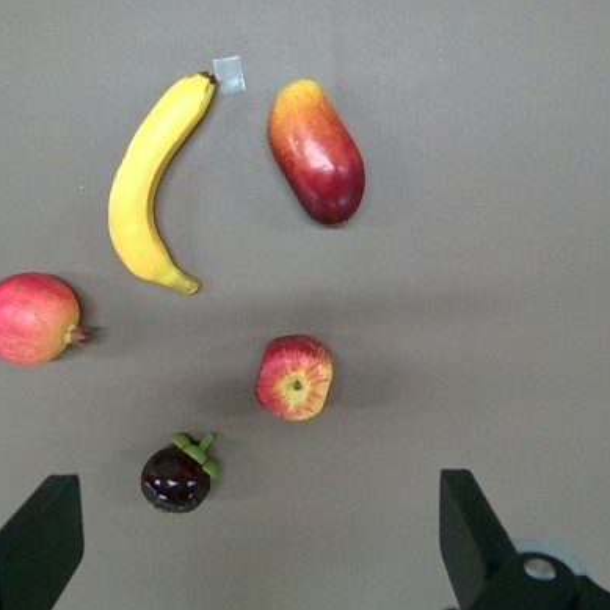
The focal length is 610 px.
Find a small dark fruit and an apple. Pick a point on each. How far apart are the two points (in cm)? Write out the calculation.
Small dark fruit: at (177, 475), depth ≈ 52.0 cm
Apple: at (295, 367), depth ≈ 49.5 cm
Difference in the image plane ≈ 14.1 cm
Depth difference = 52.0 − 49.5 = 2.5 cm
Distance = √(difference in the image plane² + depth difference²) = √(14.1² + 2.5²) = 14.3 cm
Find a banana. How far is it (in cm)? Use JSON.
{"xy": [181, 107], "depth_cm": 49.7}
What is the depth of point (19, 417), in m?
0.562
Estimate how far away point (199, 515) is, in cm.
57.9
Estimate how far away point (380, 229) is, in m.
0.544
